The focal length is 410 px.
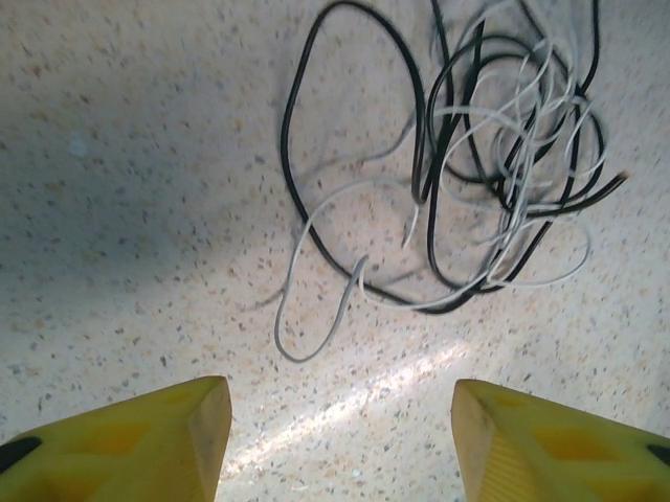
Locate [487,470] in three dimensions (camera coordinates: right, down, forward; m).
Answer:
(0.028, 0.040, 0.073)

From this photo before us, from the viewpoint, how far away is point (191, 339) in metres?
0.176

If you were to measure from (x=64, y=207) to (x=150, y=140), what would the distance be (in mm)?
43

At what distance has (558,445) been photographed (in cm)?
7.1

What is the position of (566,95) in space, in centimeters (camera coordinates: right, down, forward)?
(13.0, -8.7, 22.7)

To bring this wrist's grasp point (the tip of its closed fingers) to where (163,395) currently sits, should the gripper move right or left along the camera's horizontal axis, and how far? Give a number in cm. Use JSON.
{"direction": "left", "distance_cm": 3.5}

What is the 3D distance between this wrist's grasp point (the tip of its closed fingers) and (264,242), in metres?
0.104

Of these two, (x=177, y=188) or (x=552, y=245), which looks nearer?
(x=177, y=188)

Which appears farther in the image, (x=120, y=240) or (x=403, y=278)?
(x=403, y=278)

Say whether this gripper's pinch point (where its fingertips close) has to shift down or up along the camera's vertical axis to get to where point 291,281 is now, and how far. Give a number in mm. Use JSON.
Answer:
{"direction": "up", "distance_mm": 20}

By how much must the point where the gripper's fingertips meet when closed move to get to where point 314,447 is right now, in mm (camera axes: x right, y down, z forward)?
(-11, 59, 100)

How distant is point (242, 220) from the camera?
0.594ft

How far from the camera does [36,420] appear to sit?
161 millimetres

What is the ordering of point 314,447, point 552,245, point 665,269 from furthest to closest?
1. point 665,269
2. point 552,245
3. point 314,447

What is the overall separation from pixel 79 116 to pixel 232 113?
0.199 ft

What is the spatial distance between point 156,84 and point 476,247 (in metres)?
0.171

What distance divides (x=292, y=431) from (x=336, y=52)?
0.587ft

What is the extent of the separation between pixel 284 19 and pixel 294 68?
22 millimetres

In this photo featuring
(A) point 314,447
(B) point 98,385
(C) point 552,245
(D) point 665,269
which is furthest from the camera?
(D) point 665,269

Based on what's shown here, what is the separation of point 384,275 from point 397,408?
0.221ft

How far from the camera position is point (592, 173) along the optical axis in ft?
0.764

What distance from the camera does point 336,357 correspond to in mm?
195

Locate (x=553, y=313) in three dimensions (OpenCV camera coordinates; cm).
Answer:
(12.4, 3.6, 23.0)

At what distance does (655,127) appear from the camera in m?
0.248

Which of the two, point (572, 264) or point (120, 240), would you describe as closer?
point (120, 240)

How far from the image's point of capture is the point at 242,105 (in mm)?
180

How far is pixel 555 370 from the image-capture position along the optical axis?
0.757ft
